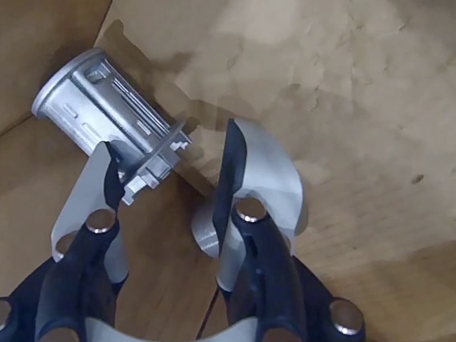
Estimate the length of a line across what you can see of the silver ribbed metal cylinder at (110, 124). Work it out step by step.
Actual span ~ 3.6 cm
Edges: (84, 152), (140, 94)
Apparent span = sqrt((140 - 84)**2 + (152 - 94)**2) = 81 px
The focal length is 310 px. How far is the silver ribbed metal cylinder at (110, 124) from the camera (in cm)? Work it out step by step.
Distance from the camera = focal length * actual span / apparent span = 310 * 3.6 / 81 = 13.8 cm
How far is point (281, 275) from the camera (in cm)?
7.2
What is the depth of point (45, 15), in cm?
11.3
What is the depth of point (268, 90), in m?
0.136
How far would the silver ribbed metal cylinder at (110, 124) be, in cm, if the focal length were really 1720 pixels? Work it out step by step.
Distance from the camera = focal length * actual span / apparent span = 1720 * 3.6 / 81 = 76.4 cm
